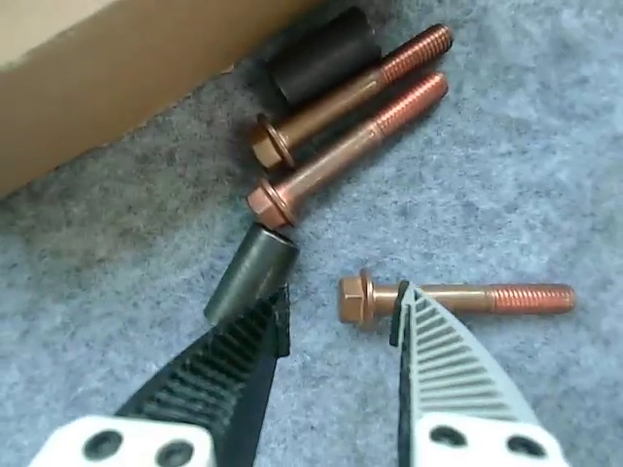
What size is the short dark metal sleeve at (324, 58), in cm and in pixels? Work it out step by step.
Real span: about 3.3 cm
Opposite edges: (277, 87), (372, 29)
Apparent span = sqrt((372 - 277)^2 + (87 - 29)^2) = 111 px
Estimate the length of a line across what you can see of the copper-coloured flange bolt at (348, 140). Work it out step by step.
Real span: about 6.8 cm
Opposite edges: (258, 217), (424, 77)
Apparent span = sqrt((424 - 258)^2 + (217 - 77)^2) = 217 px
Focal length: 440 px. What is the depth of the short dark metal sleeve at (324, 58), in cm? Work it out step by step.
Depth = focal length * real span / apparent span = 440 * 3.3 / 111 = 13.1 cm
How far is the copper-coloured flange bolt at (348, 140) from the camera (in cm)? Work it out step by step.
Depth = focal length * real span / apparent span = 440 * 6.8 / 217 = 13.8 cm
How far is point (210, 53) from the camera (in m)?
0.130
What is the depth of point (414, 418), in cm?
7.9
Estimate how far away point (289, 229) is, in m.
0.148
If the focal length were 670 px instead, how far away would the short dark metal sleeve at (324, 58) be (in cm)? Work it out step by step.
Depth = focal length * real span / apparent span = 670 * 3.3 / 111 = 19.9 cm
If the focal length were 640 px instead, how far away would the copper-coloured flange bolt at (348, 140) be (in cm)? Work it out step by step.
Depth = focal length * real span / apparent span = 640 * 6.8 / 217 = 20.1 cm
